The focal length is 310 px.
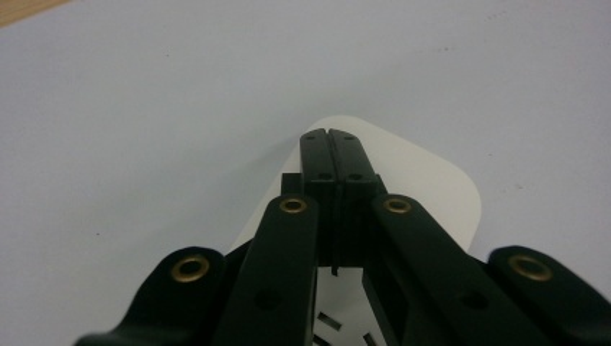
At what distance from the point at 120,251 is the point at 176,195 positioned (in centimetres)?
3.3

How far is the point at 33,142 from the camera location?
0.516ft

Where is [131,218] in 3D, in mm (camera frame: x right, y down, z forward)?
(-79, 20, 141)

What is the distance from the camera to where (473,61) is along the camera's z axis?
0.162m

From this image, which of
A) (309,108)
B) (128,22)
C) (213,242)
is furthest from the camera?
(128,22)

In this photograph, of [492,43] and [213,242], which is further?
[492,43]

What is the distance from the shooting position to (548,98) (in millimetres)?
152

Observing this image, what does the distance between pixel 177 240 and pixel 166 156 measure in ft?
0.136

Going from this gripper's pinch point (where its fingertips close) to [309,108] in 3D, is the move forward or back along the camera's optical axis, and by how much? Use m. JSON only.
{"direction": "forward", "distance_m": 0.049}

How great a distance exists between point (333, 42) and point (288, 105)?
4.6 cm

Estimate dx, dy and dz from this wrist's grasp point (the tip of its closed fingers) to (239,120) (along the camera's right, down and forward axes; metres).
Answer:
(-0.037, -0.022, 0.048)

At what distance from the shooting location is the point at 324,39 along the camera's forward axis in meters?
0.172

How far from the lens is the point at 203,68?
0.554 ft

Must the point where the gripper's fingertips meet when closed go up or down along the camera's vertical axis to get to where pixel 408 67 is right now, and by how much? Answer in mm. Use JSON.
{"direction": "up", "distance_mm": 51}

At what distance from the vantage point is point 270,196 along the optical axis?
98mm

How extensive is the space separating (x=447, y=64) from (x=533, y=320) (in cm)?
14.1

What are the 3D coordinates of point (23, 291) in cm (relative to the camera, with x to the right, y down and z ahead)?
(-12.0, 5.0, 13.2)

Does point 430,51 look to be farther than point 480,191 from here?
Yes

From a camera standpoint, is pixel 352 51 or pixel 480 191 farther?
pixel 352 51

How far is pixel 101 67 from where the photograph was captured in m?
0.173

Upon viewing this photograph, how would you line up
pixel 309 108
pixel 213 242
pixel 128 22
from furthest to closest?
pixel 128 22
pixel 309 108
pixel 213 242

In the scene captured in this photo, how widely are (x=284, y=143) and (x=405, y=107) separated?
62mm

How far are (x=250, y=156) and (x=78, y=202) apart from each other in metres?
0.082

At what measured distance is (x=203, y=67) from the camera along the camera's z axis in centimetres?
16.9

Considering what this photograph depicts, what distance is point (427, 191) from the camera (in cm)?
10.9

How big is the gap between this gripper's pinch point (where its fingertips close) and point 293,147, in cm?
4.4

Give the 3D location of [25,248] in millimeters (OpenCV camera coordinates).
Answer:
(-125, 34, 138)
